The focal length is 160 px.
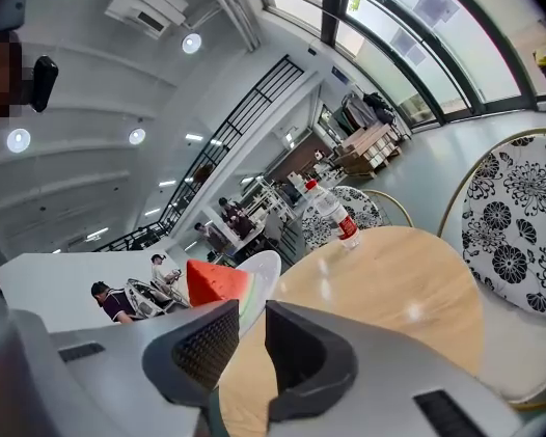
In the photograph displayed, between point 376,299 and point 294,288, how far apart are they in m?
0.25

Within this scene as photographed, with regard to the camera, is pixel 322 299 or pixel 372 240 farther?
pixel 372 240

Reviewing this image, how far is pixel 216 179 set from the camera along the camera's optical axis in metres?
4.38

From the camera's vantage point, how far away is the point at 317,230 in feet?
2.61

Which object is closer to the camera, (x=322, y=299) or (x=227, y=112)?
(x=322, y=299)

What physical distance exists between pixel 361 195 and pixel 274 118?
383.6 centimetres

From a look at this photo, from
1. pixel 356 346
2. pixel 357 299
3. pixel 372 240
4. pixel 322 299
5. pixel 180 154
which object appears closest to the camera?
pixel 356 346

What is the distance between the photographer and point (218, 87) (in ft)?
11.74

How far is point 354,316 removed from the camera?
236 mm

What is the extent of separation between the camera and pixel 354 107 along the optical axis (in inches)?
100.80

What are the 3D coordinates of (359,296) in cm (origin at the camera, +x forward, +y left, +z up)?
(26.6, -16.8, -14.5)

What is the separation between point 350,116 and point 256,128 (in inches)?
86.17

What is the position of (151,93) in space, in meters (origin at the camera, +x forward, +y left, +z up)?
(2.946, 3.250, 3.564)

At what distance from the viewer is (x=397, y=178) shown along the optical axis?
5.993 ft

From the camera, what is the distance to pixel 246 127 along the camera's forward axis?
156.67 inches

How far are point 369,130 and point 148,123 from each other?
5567 mm

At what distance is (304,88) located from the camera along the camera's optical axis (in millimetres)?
3233

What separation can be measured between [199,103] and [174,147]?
1612mm

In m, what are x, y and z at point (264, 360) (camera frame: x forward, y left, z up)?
(0.258, 0.010, -0.295)

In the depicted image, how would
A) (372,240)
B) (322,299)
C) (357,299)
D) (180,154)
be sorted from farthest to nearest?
1. (180,154)
2. (372,240)
3. (322,299)
4. (357,299)

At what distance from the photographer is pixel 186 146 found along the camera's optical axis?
172.95 inches

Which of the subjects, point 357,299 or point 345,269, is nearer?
point 357,299

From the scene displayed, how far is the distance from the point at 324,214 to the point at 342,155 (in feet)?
10.47
